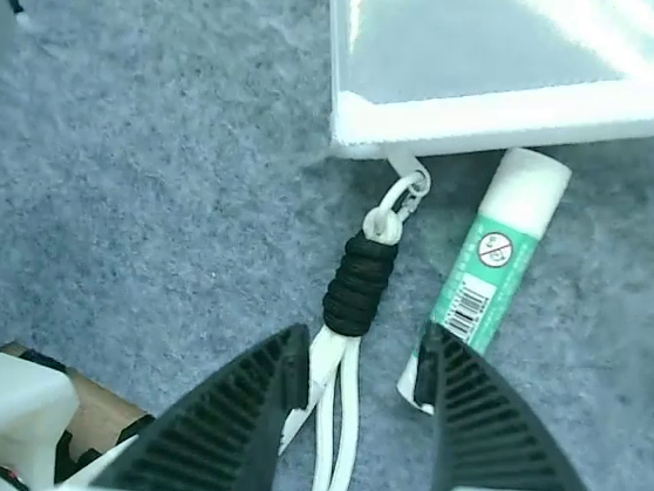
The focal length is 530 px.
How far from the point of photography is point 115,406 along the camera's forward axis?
205 mm

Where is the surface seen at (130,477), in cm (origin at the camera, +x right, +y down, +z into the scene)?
(-2.9, 3.5, 8.1)

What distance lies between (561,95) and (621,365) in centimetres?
8.3

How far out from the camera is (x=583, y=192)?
0.159 m

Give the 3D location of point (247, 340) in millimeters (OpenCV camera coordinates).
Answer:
(-28, 34, 191)

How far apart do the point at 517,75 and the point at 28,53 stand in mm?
189

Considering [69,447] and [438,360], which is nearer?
[438,360]

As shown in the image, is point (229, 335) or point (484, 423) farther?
point (229, 335)

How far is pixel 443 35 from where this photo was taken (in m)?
0.144

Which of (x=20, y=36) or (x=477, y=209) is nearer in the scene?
(x=477, y=209)

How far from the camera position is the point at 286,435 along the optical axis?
7.19 inches

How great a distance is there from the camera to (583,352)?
160mm

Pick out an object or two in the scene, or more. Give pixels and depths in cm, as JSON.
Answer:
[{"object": "black knot", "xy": [360, 282], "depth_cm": 16.3}]

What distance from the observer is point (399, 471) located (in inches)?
6.94

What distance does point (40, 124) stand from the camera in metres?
0.214

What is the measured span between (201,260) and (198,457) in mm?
115

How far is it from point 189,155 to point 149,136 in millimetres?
18

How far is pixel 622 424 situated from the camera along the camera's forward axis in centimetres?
15.7
